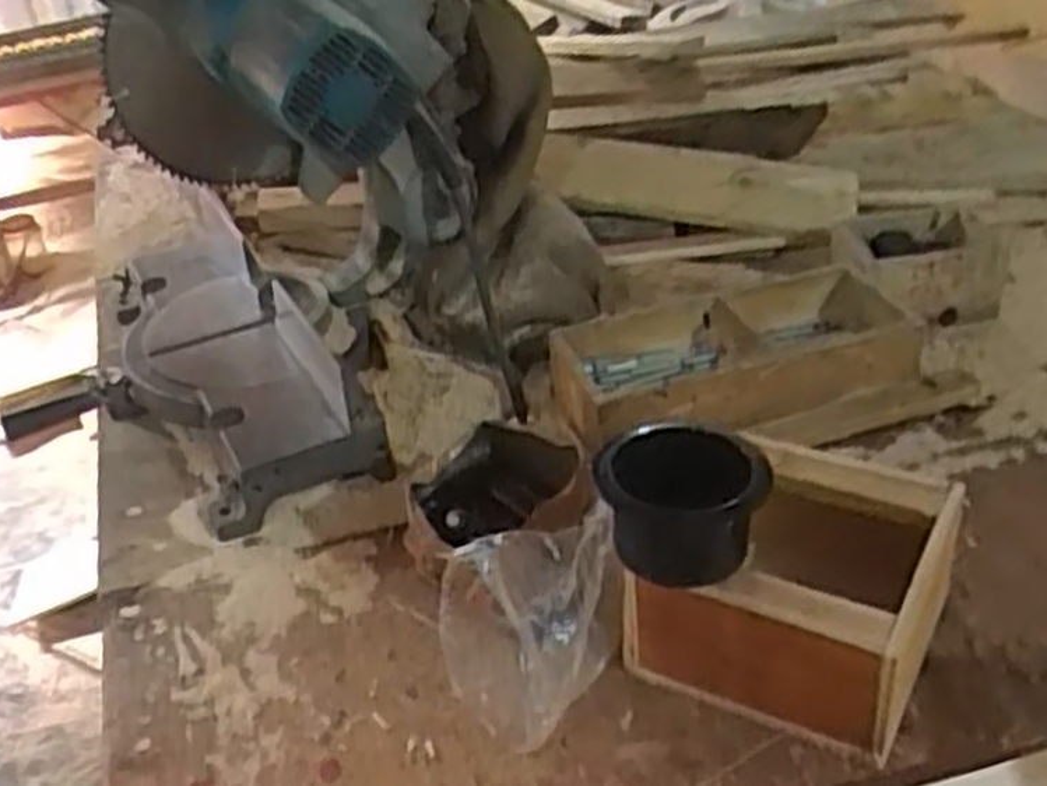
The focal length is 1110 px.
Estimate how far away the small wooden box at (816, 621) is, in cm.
72.4
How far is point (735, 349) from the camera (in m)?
0.891
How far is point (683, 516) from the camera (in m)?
0.661
